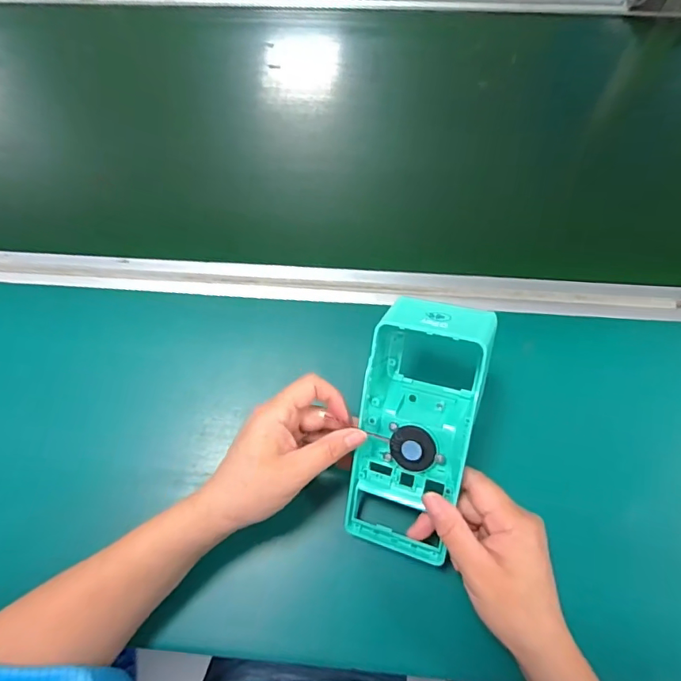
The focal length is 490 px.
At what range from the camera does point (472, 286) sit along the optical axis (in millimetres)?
488

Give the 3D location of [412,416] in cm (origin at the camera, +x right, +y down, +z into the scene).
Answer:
(5.5, 5.8, 37.1)

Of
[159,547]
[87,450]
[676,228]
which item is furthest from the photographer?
[676,228]

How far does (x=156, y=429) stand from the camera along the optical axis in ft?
2.646

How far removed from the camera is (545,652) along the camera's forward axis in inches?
12.13

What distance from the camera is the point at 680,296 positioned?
47.5 cm

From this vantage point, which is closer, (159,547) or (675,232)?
(159,547)

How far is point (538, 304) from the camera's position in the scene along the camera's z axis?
1.581 ft

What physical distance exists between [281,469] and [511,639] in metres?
0.185

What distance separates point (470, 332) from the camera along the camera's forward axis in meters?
0.336

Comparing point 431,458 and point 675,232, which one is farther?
point 675,232

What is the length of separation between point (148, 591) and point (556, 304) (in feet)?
1.396

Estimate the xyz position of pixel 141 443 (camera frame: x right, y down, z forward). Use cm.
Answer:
(-32.3, 16.8, 79.2)

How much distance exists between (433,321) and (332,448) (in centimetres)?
11.6

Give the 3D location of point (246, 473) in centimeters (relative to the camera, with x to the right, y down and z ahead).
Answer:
(-6.4, 9.1, 33.4)

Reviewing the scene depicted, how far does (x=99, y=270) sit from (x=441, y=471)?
0.400m

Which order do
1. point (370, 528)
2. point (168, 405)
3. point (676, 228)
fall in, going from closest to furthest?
point (370, 528) < point (168, 405) < point (676, 228)

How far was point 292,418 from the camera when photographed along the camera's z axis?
13.92 inches

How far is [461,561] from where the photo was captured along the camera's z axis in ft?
1.072

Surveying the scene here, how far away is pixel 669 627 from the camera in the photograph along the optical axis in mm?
552

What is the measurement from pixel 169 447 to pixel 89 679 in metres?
0.516

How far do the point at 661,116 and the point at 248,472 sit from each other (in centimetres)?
114.9
